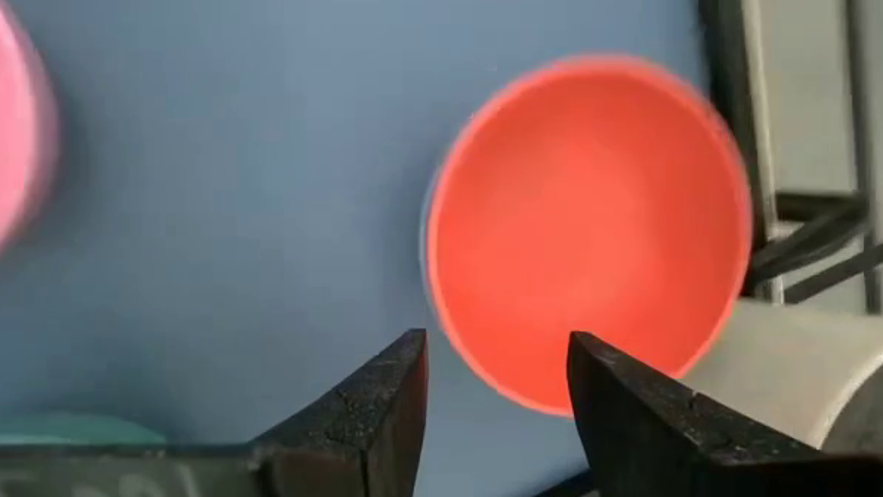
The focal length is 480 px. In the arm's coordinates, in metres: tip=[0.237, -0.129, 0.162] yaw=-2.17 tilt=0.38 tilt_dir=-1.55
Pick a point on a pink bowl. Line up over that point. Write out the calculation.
Pink bowl: pixel (17, 138)
Spot straight below the gripper: (379, 260)
Gap right in the picture ~ -0.132 m
Gap up in the picture ~ 0.055 m
Picture right, in the arm's axes = (cos(yaw), sin(yaw)) = (cos(-2.17), sin(-2.17)) = (-0.564, -0.826)
Picture up, in the arm's axes = (-sin(yaw), cos(yaw)) = (0.826, -0.564)
Move = gap right * picture right + gap up * picture up = -0.132 * (-0.564, -0.826) + 0.055 * (0.826, -0.564) = (0.120, 0.078) m
Goal = tip + move = (0.237, -0.129) + (0.120, 0.078) = (0.357, -0.051) m
Distance to move = sqrt(0.120**2 + 0.078**2) = 0.143 m
Lined up before the move (within 0.02 m)? 0.143 >= 0.02, so no
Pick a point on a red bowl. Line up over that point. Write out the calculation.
Red bowl: pixel (589, 221)
Spot straight below the gripper: (379, 260)
Gap right in the picture ~ 0.113 m
Gap up in the picture ~ 0.023 m
Picture right, in the arm's axes = (cos(yaw), sin(yaw)) = (cos(-2.17), sin(-2.17)) = (-0.564, -0.826)
Picture up, in the arm's axes = (-sin(yaw), cos(yaw)) = (0.826, -0.564)
Move = gap right * picture right + gap up * picture up = 0.113 * (-0.564, -0.826) + 0.023 * (0.826, -0.564) = (-0.045, -0.106) m
Goal = tip + move = (0.237, -0.129) + (-0.045, -0.106) = (0.192, -0.235) m
Distance to move = sqrt((-0.045)**2 + (-0.106)**2) = 0.115 m
Lined up before the move (within 0.02 m)? 0.115 >= 0.02, so no
